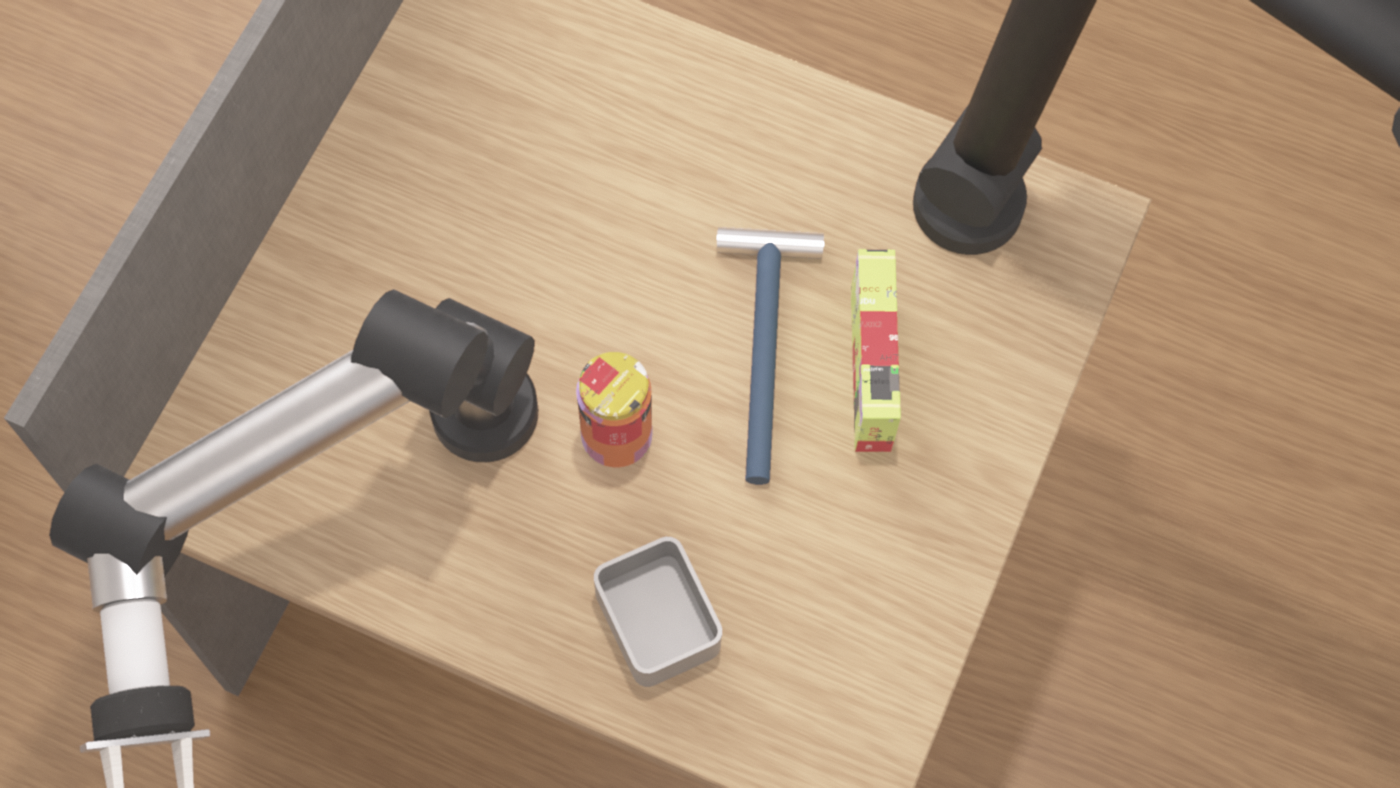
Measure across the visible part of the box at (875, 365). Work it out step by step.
True size ≈ 20.0 cm
Edges: (873, 250), (878, 451)
Size in pixels = √((878 - 873)² + (451 - 250)²) = 201 px
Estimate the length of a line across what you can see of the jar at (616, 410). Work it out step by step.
True size ≈ 6.9 cm
Edges: (578, 410), (651, 410)
Size in pixels = 651 - 578 = 73 px
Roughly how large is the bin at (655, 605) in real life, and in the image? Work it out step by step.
True size ≈ 12.9 cm
Edges: (630, 552), (686, 670)
Size in pixels = √((686 - 630)² + (670 - 552)²) = 131 px
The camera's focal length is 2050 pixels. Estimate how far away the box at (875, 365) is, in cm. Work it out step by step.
Distance from the camera = focal length · true size / size in pixels = 2050 · 20.0 / 201 = 204.0 cm
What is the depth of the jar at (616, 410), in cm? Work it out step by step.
Distance from the camera = focal length · true size / size in pixels = 2050 · 6.9 / 73 = 193.8 cm
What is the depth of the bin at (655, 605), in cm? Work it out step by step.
Distance from the camera = focal length · true size / size in pixels = 2050 · 12.9 / 131 = 201.9 cm
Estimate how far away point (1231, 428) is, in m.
2.85
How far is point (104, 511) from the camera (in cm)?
176.8
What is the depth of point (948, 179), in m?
2.04
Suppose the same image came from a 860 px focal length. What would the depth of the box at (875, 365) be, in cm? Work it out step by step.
Distance from the camera = focal length · true size / size in pixels = 860 · 20.0 / 201 = 85.6 cm
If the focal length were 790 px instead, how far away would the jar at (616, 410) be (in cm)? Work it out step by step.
Distance from the camera = focal length · true size / size in pixels = 790 · 6.9 / 73 = 74.7 cm
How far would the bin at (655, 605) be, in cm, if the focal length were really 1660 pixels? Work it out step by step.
Distance from the camera = focal length · true size / size in pixels = 1660 · 12.9 / 131 = 163.5 cm
